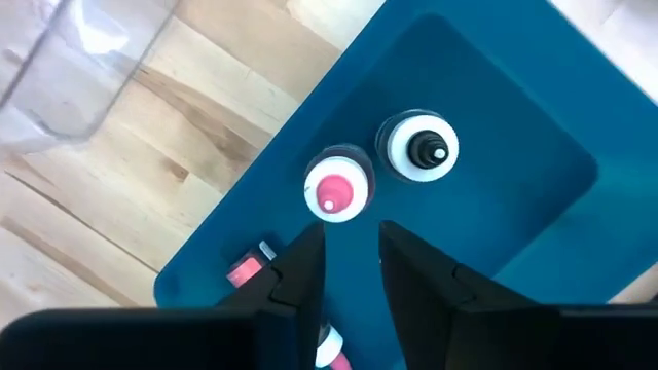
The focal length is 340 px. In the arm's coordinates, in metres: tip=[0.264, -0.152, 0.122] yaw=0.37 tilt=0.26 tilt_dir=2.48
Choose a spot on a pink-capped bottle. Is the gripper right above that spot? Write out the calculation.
Pink-capped bottle: at (338, 192)
Where the gripper would land: (363, 217)
Gap right in the image ≈ -0.011 m
Gap up in the image ≈ 0.012 m
Image right, in the arm's axes = (cos(yaw), sin(yaw)) = (cos(0.37), sin(0.37)) = (0.932, 0.362)
Image up, in the arm's axes = (-sin(yaw), cos(yaw)) = (-0.362, 0.932)
Move = gap right * image right + gap up * image up = -0.011 * (0.932, 0.362) + 0.012 * (-0.362, 0.932) = (-0.015, 0.007) m
Target = tip + move = (0.264, -0.152) + (-0.015, 0.007) = (0.249, -0.145) m
Distance to move = sqrt((-0.015)^2 + 0.007^2) = 0.017 m
Lined up (within 0.02 m)? 0.017 < 0.02, so yes
